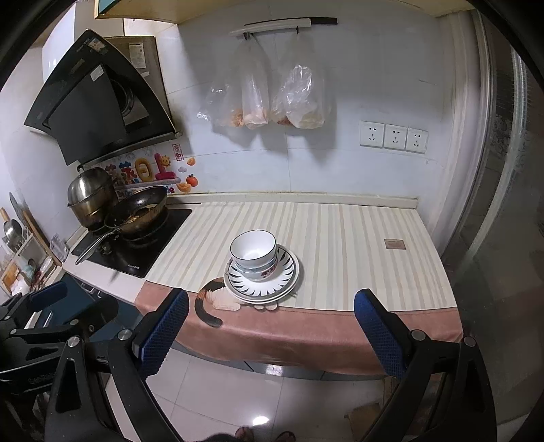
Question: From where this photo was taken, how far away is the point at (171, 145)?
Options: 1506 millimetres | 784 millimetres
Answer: 784 millimetres

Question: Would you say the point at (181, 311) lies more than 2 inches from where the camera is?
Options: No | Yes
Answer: Yes

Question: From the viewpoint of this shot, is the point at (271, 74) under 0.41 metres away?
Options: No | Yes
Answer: No

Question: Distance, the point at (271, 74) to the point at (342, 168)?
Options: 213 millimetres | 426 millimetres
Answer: 426 millimetres

